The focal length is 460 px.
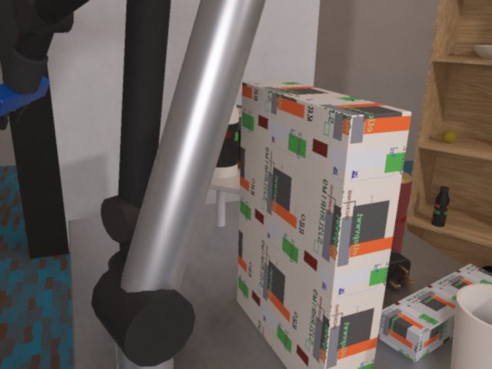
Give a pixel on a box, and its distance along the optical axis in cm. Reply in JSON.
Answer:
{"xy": [317, 220], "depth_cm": 38.2}

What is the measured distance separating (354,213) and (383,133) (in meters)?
0.065

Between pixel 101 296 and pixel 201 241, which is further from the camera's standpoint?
pixel 201 241

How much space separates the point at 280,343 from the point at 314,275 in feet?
0.390

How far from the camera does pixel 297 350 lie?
44.3 cm

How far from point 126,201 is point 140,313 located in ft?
0.917

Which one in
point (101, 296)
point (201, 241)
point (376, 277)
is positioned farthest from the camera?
point (201, 241)

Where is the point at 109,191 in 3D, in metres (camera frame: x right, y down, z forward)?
(-0.292, 0.016, 0.979)

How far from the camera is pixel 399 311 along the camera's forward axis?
0.509m

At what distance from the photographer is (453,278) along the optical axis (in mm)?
578

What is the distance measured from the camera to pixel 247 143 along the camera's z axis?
493 mm

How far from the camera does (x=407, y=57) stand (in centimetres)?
327.2

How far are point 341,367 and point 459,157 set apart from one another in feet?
5.255

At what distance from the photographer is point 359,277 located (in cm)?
38.1

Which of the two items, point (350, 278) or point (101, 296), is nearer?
point (101, 296)

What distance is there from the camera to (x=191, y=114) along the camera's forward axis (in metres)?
0.291

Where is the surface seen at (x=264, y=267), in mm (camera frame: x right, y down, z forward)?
(19, 90, 491)

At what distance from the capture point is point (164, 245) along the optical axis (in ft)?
0.991
